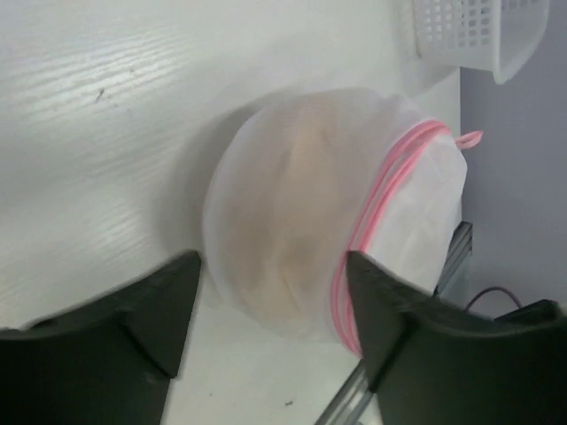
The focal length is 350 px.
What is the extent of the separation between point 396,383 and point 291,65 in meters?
0.270

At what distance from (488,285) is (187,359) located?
76.0 cm

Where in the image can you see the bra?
(283, 212)

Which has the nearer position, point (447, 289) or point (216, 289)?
point (216, 289)

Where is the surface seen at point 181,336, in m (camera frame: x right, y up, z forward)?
(-0.037, -0.042, 0.120)

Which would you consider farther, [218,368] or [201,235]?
[218,368]

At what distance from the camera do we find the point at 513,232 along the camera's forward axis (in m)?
0.704

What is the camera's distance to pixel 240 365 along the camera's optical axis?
1.011 feet

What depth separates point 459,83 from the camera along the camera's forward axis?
583 mm

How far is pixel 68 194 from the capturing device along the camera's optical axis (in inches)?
7.37

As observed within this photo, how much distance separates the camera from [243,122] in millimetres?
265

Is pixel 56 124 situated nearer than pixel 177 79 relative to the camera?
Yes

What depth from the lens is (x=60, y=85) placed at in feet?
0.578

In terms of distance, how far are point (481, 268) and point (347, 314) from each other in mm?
737

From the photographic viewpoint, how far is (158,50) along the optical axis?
0.209m

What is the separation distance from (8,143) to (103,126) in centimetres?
4.5

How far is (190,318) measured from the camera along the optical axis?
0.437ft

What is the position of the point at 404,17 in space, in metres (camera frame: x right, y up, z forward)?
(0.143, 0.242, 0.414)
